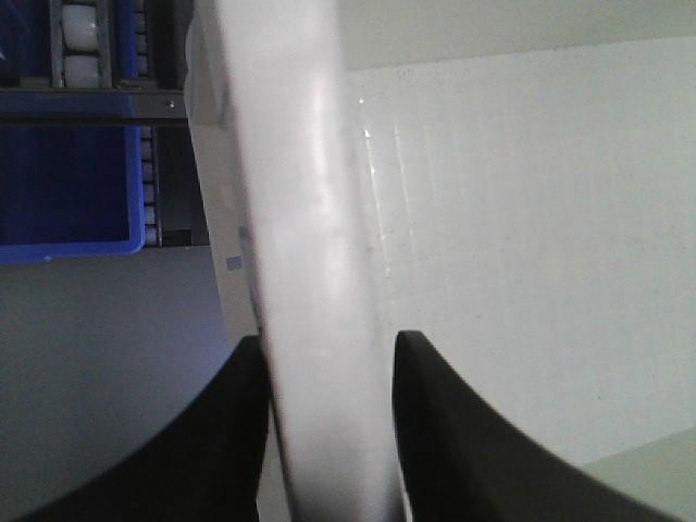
### Estimate the camera's range to the spot at x=258, y=262. (in cm)
8.8

### What's the as-the-crow-flies distance from the spot at x=499, y=409 to the spot at x=41, y=332? (in cm)
86.4

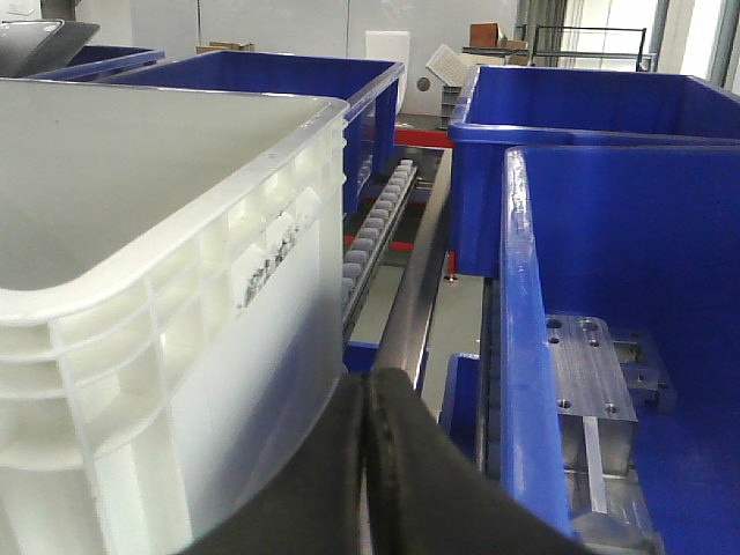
### Estimate the camera's range to the spot at x=125, y=78. (in cm)
78.0

### What's the as-the-crow-flies distance from the spot at x=201, y=264 to the spot at x=6, y=423? (in cm)
7.4

